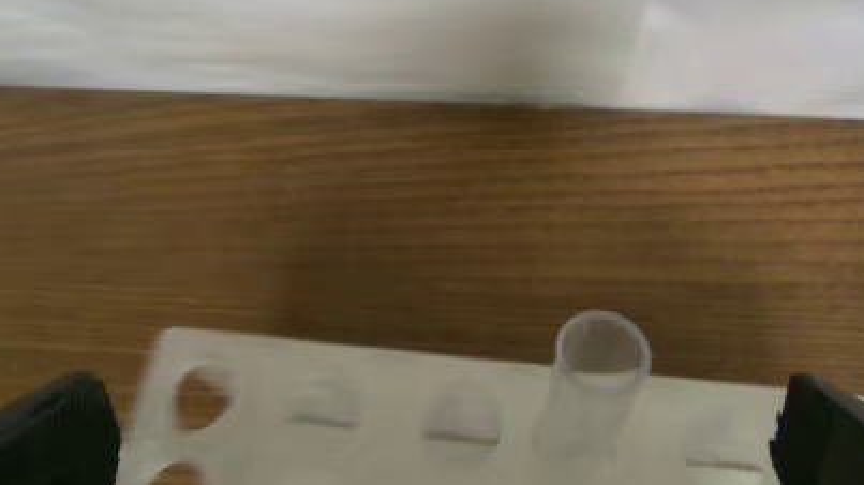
Please estimate how far the white test tube rack at (401, 451) lies ahead of the gripper tips along its pointing axis.
Options: 104 millimetres | 17 millimetres | 57 millimetres | 31 millimetres
31 millimetres
Am I to the right of the white test tube rack at (401, 451), meaning I should slide left?
Options: No | Yes
Yes
